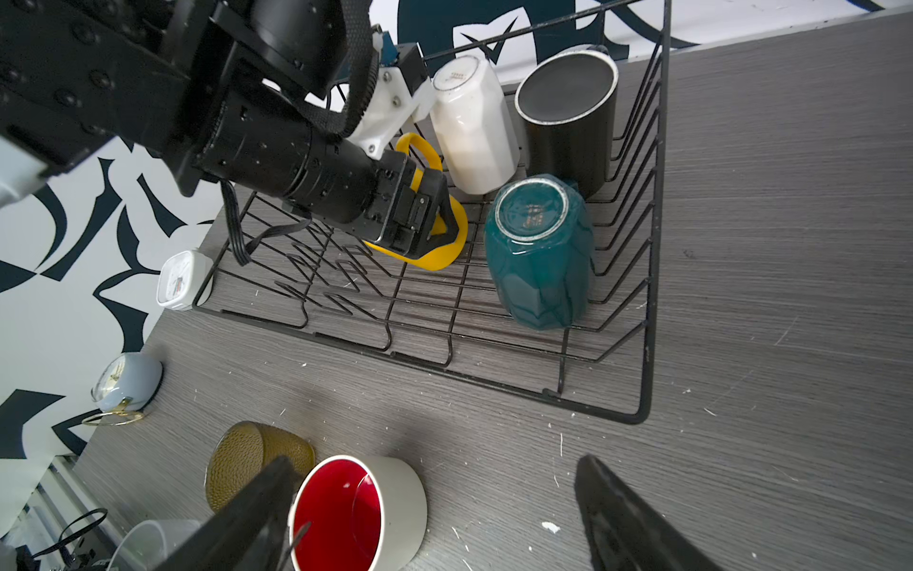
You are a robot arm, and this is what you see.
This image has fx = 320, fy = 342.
Q: A person facing the same way as the camera: which side of the teal mug @ x=539, y=252 is the red-inside white mug @ x=355, y=514 on for them, left or right?
A: Left.
Q: One person says the red-inside white mug @ x=355, y=514 is left of the teal mug @ x=539, y=252 in the camera view; another says right. Which word did the mistaken person use: right or left?
A: Right.
Q: If a loop walks image rows from top to bottom, which of the black mug @ x=568, y=124 or the red-inside white mug @ x=355, y=514 does it hit first?
A: The black mug.
Q: If this photo were converted to a disparity image with closer points shown lighter, which would be lighter, the red-inside white mug @ x=355, y=514 or the teal mug @ x=539, y=252?
A: The teal mug.
